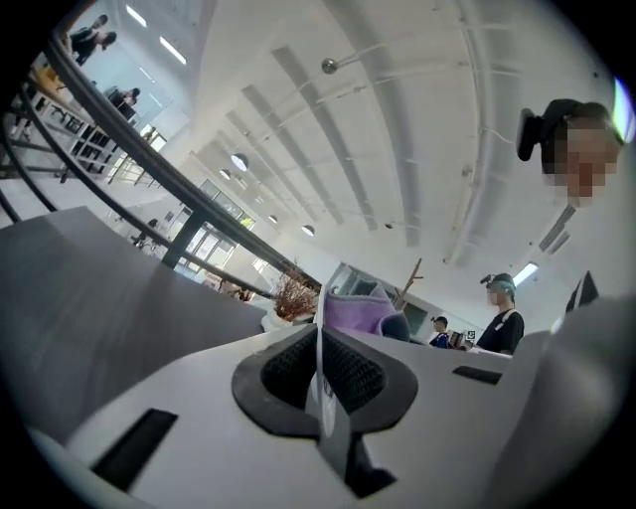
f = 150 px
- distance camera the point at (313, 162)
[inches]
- 167.4 in.
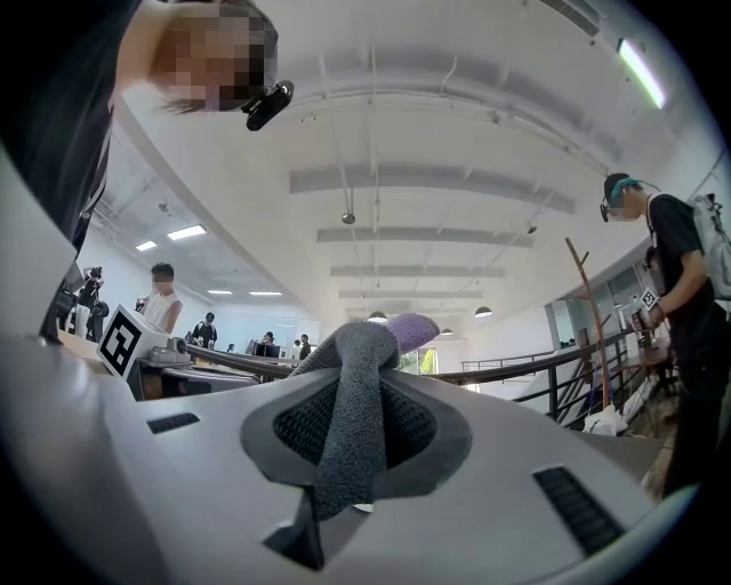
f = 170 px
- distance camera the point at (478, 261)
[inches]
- 179.2 in.
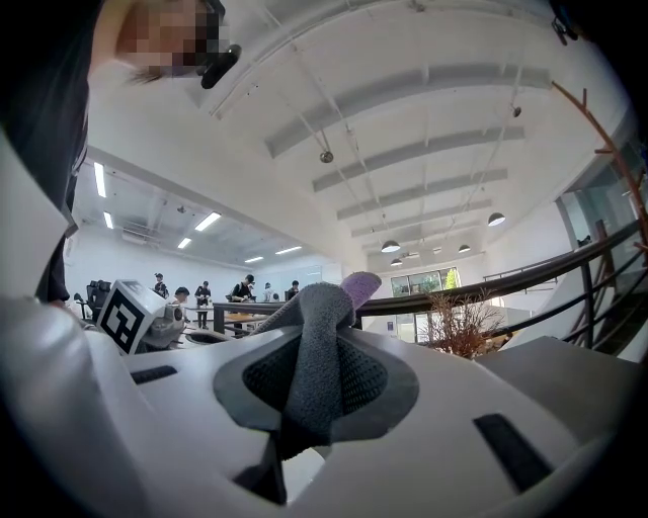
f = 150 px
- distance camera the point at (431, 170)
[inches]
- 123.6 in.
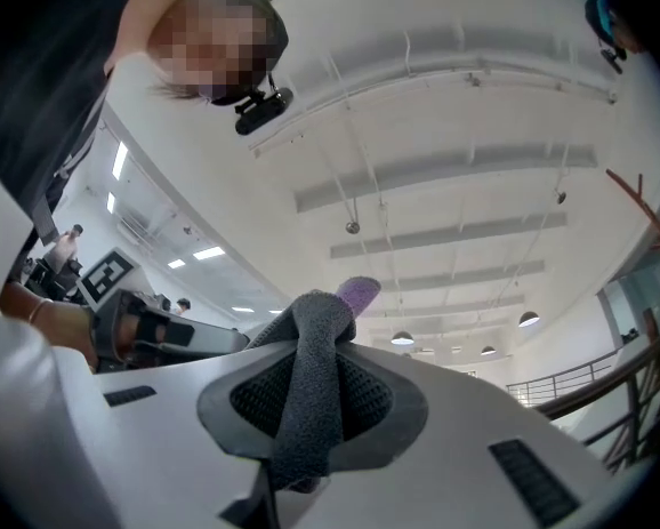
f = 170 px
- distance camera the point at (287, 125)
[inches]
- 67.0 in.
